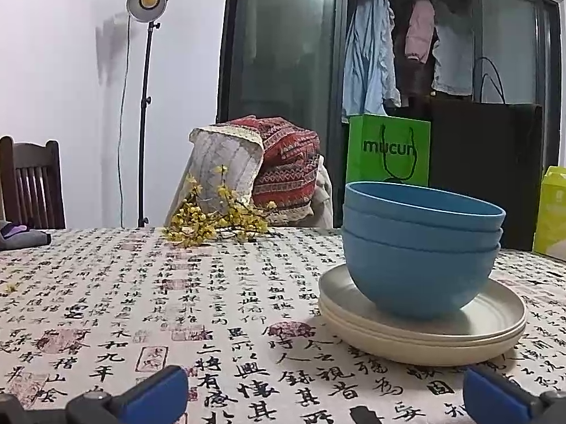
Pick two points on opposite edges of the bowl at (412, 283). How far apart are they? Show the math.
Real size ≈ 12.4 cm
Opposite edges: (348, 270), (483, 286)
Size in pixels = √((483 − 348)² + (286 − 270)²) = 136 px
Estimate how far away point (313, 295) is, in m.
0.522
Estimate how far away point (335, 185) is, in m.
2.547
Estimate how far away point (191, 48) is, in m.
1.989
